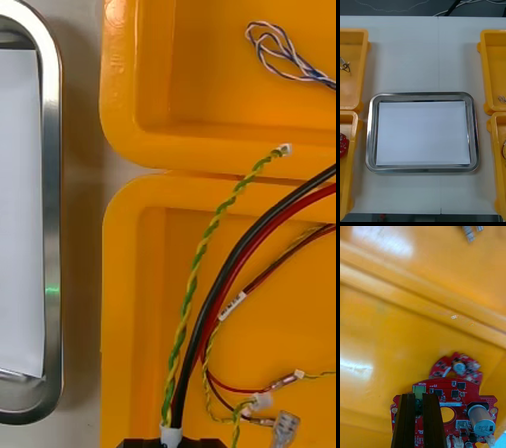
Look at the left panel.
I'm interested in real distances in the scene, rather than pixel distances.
pixel column 34, row 112–pixel column 109, row 214 distance: 10cm
3D dist pixel column 17, row 78 to pixel column 9, row 190: 7cm
measured depth of pixel column 178, row 261: 29cm
pixel column 178, row 261–pixel column 102, row 393 distance: 9cm
depth to pixel column 102, row 393: 24cm
